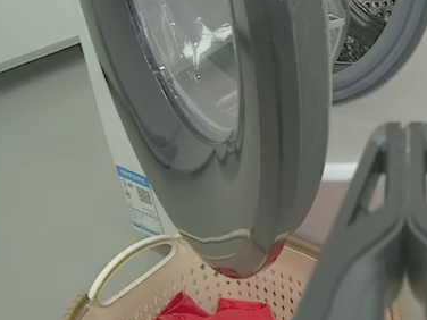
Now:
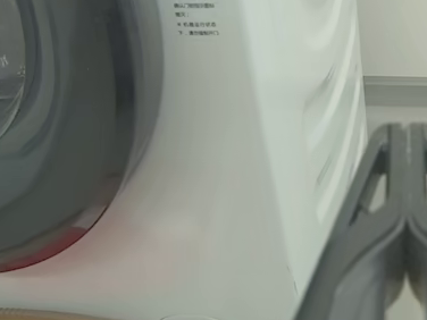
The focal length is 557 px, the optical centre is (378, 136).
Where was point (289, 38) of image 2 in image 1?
out of view
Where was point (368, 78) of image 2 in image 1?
out of view
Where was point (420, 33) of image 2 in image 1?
out of view
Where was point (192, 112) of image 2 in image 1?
out of view
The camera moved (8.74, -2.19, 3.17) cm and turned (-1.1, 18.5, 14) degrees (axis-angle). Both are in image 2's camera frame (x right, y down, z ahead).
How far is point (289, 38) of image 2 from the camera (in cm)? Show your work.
In image 1: out of view, so can't triangulate
Depth ≈ 48.0 cm
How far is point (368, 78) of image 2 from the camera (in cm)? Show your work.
In image 1: out of view, so can't triangulate
Depth ≈ 111.6 cm
